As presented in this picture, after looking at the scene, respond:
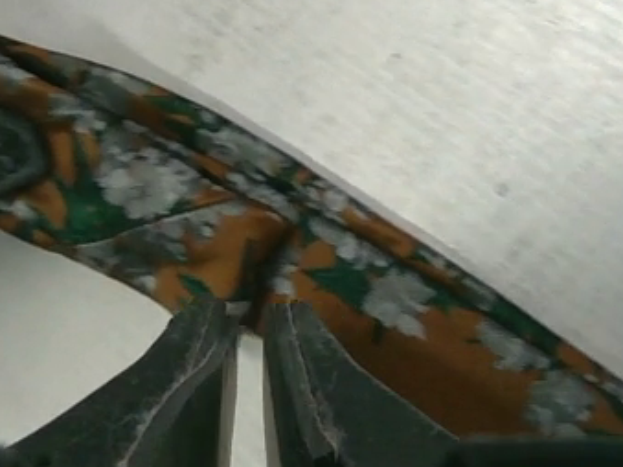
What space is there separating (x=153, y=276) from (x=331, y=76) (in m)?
0.061

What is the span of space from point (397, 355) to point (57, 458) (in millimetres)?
100

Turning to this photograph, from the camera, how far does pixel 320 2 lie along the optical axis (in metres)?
0.182

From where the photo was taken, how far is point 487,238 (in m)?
0.169

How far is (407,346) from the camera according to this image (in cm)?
16.3

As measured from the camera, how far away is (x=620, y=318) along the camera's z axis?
0.159 m

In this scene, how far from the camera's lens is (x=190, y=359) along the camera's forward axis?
4.24 inches

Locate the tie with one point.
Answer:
[225, 216]

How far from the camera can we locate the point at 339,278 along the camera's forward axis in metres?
0.170

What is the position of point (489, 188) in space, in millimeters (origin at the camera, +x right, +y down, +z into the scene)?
(37, -9, 168)

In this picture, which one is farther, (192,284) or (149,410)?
(192,284)

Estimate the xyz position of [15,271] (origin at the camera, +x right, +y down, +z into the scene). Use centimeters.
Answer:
(-8.5, 1.1, 22.5)

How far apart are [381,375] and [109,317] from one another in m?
0.082

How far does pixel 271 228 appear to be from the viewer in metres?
0.172

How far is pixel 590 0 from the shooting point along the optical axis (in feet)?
0.520

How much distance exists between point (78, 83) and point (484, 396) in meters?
0.114

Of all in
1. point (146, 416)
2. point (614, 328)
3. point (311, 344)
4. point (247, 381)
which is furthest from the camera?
point (247, 381)

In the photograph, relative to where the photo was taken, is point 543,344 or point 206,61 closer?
point 543,344
